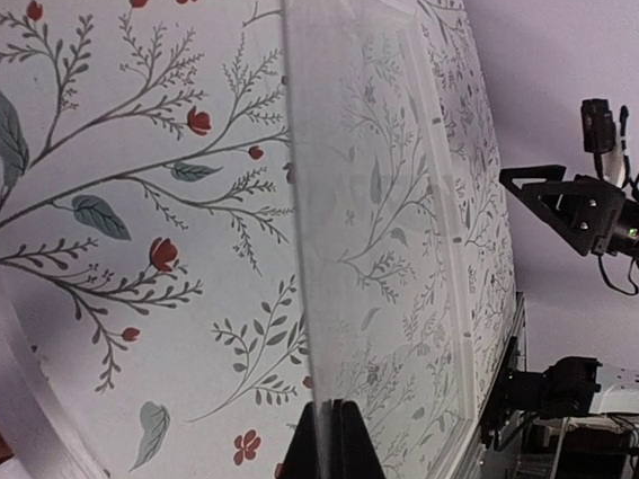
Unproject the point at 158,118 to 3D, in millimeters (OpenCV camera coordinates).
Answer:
(-59, -43, 126)

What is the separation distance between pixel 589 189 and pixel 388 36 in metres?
0.209

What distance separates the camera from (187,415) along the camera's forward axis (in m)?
0.132

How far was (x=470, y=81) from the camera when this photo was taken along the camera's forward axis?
43.7cm

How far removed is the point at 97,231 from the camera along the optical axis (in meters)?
0.110

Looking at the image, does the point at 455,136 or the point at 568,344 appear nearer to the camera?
the point at 455,136

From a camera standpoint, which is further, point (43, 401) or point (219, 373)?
point (219, 373)

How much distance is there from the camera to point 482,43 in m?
0.519

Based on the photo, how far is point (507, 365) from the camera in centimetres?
53.1

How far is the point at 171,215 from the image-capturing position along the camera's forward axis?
13.2cm

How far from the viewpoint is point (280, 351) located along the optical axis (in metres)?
0.172

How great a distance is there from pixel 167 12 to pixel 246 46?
0.042 meters

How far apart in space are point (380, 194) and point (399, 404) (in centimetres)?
15.4

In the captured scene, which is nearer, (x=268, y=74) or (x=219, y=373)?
(x=219, y=373)

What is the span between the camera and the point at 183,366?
133 millimetres

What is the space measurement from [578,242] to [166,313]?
0.313 metres

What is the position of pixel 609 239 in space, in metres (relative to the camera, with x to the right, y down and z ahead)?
(0.259, 0.003, 0.276)
